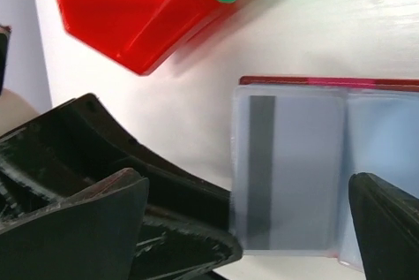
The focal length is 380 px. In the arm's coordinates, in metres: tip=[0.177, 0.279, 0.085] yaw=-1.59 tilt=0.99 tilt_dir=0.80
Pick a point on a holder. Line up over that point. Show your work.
Holder: pixel (248, 200)
Going straight down, the gripper lands at: (347, 146)
Error right in the picture ≈ -0.034 m
Error up in the picture ≈ -0.030 m
Picture right, in the arm's axes = (cos(yaw), sin(yaw)) = (cos(-1.59), sin(-1.59)) = (-0.019, -1.000)
Picture up, in the arm's axes = (-sin(yaw), cos(yaw)) = (1.000, -0.019)
Move = error right · picture right + error up · picture up = -0.034 · (-0.019, -1.000) + (-0.030) · (1.000, -0.019) = (-0.029, 0.035) m
Target = tip + move = (0.177, 0.279) + (-0.029, 0.035) = (0.148, 0.314) m
Length of the move = √((-0.029)² + 0.035²) = 0.045 m
Lined up before the move (within 0.02 m)? 0.045 ≥ 0.02, so no
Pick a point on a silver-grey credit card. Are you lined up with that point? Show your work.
Silver-grey credit card: pixel (290, 175)
Going straight down, the gripper lands at: (347, 146)
Error right in the picture ≈ -0.020 m
Error up in the picture ≈ -0.015 m
Picture right, in the arm's axes = (cos(yaw), sin(yaw)) = (cos(-1.59), sin(-1.59)) = (-0.019, -1.000)
Picture up, in the arm's axes = (-sin(yaw), cos(yaw)) = (1.000, -0.019)
Move = error right · picture right + error up · picture up = -0.020 · (-0.019, -1.000) + (-0.015) · (1.000, -0.019) = (-0.015, 0.020) m
Target = tip + move = (0.177, 0.279) + (-0.015, 0.020) = (0.162, 0.299) m
Length of the move = √((-0.015)² + 0.020²) = 0.025 m
Lined up (within 0.02 m)? 0.025 ≥ 0.02, so no
